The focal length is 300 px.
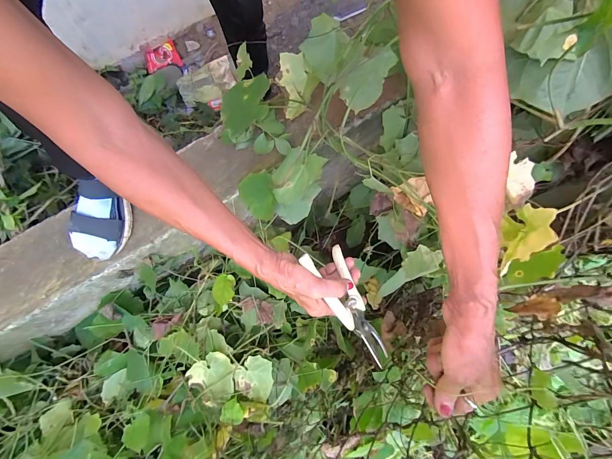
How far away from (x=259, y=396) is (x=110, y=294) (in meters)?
0.393

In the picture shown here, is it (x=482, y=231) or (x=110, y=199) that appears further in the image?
(x=110, y=199)

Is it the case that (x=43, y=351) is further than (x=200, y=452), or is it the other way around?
(x=43, y=351)

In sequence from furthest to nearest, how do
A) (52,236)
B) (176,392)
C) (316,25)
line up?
(176,392) > (52,236) > (316,25)

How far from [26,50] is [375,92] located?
439 mm

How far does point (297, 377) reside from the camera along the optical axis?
62.8 centimetres

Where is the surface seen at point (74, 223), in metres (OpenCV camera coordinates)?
(-0.422, -0.011, 0.550)

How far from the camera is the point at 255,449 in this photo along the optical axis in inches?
22.76

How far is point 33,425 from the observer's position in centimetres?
60.2

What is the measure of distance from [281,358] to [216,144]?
481 millimetres

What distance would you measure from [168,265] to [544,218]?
68.2cm

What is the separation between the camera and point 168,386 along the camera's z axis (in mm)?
665

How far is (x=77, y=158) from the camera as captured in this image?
257 millimetres

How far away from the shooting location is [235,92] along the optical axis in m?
0.561

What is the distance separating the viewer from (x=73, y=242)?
1.815 ft

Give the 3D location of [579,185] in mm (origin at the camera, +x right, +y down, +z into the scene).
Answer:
(390, -62, 430)

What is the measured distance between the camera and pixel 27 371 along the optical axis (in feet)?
2.019

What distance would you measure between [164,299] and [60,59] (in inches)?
22.79

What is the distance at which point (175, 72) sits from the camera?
3.414 ft

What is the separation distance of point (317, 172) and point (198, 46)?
0.822m

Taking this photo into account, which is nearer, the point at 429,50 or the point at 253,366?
the point at 429,50

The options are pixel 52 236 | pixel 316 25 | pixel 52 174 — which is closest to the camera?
pixel 316 25

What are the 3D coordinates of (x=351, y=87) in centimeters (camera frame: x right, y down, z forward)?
(7.7, -23.9, 50.7)
